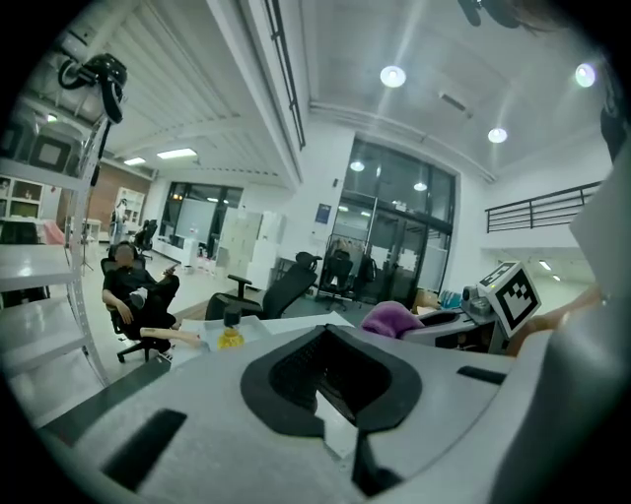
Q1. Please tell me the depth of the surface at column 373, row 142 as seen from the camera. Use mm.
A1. Depth: 3611 millimeters.

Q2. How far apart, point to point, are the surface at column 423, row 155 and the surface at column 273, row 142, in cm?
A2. Approximately 420.4 centimeters.

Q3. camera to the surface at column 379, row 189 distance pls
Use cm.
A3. About 366.8 centimeters from the camera.

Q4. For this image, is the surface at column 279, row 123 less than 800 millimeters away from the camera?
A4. no

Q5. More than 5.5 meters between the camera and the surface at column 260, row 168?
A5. no

